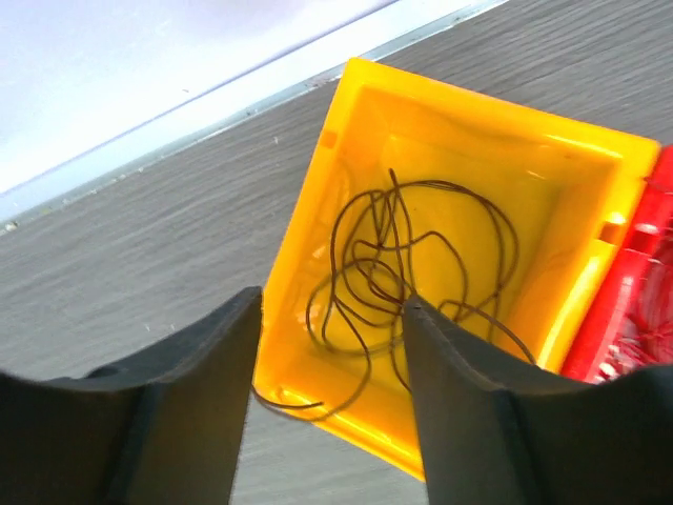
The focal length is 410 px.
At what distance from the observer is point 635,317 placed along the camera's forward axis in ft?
0.666

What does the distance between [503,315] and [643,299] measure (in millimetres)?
65

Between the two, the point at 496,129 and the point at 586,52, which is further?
the point at 586,52

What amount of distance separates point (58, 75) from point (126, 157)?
0.074 meters

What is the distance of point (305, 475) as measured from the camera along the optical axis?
261 mm

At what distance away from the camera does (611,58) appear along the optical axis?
21.2 cm

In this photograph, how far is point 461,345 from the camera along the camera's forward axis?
9.6 cm

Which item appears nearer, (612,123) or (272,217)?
(612,123)

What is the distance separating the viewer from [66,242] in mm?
306

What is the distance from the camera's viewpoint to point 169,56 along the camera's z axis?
0.793 feet

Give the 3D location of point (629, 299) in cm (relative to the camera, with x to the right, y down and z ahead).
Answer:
(10.3, 1.7, 14.5)

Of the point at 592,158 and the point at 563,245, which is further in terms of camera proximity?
the point at 563,245

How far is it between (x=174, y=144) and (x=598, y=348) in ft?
0.892

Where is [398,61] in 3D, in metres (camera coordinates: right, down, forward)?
(0.035, -0.112, 0.240)

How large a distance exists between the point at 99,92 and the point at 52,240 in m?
0.127

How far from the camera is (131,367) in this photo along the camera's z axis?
0.079 meters

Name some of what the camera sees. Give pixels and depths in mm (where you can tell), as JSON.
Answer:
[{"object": "dark brown cables", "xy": [405, 269]}, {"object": "yellow bin", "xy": [588, 179], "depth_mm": 172}]

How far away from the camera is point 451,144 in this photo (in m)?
0.212
